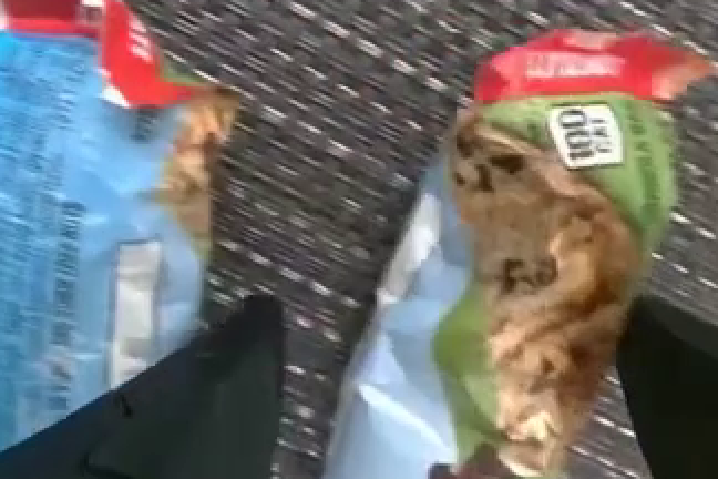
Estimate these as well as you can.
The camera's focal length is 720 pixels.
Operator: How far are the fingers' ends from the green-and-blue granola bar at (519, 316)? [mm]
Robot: Right now, the green-and-blue granola bar at (519, 316) is 20 mm from the gripper tips.
